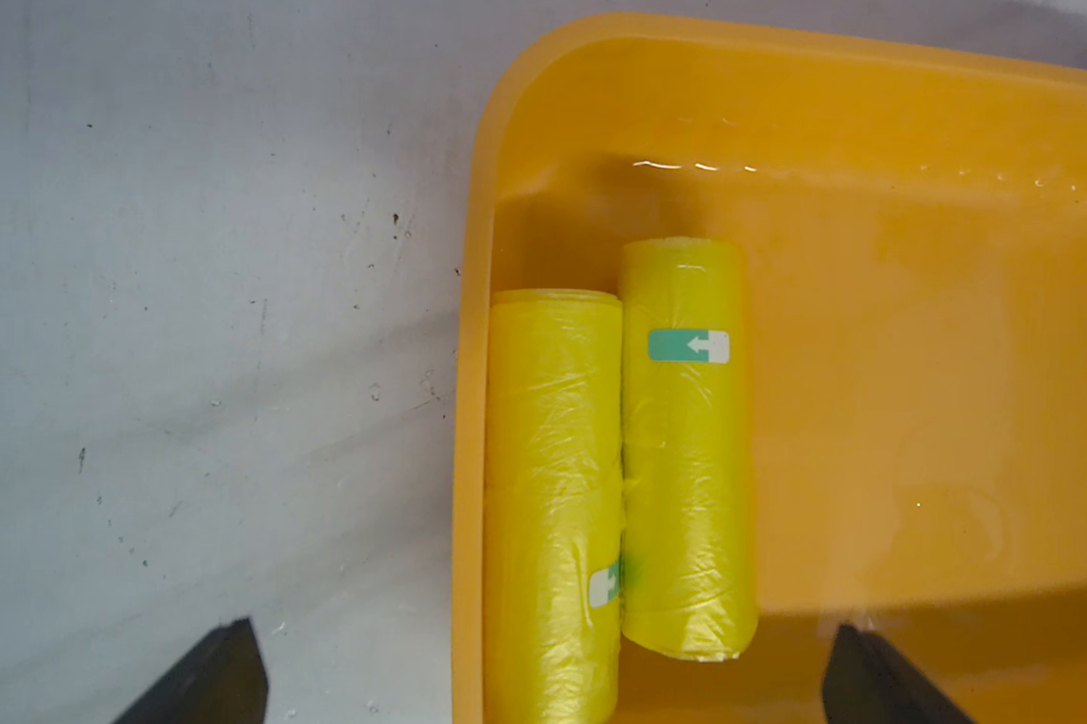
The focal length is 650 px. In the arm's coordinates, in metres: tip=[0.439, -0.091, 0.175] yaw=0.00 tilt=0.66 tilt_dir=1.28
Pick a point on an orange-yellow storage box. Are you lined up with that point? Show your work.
Orange-yellow storage box: pixel (1062, 384)
Where the gripper would land, going straight down: (500, 538)
Gap right in the picture ≈ 0.262 m
Gap up in the picture ≈ 0.047 m
Picture right, in the arm's axes = (cos(yaw), sin(yaw)) = (cos(0.00), sin(0.00)) = (1.000, 0.000)
Picture up, in the arm's axes = (-sin(yaw), cos(yaw)) = (0.000, 1.000)
Move = gap right × picture right + gap up × picture up = 0.262 × (1.000, 0.000) + 0.047 × (0.000, 1.000) = (0.262, 0.047) m
New position = tip + move = (0.439, -0.091) + (0.262, 0.047) = (0.701, -0.044) m
Length of the move = √(0.262² + 0.047²) = 0.266 m
Lined up (within 0.02 m)? 0.266 ≥ 0.02, so no
